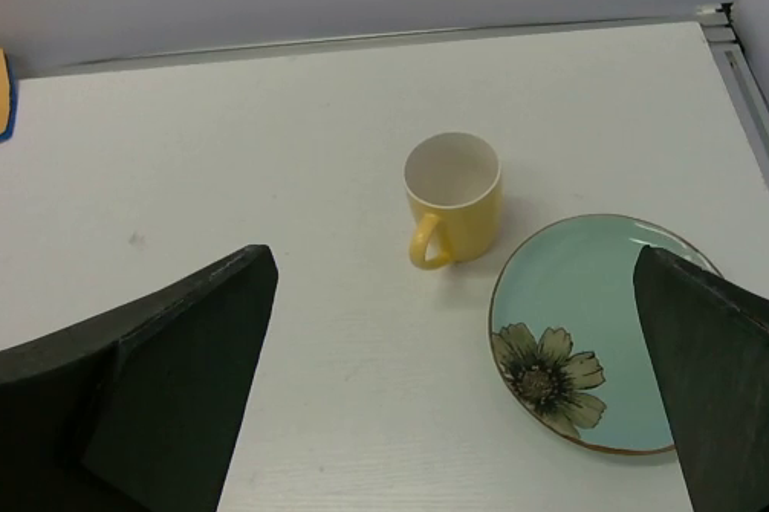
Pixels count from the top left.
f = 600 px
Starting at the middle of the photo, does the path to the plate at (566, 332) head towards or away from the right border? Towards.
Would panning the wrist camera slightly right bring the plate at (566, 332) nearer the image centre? Yes.
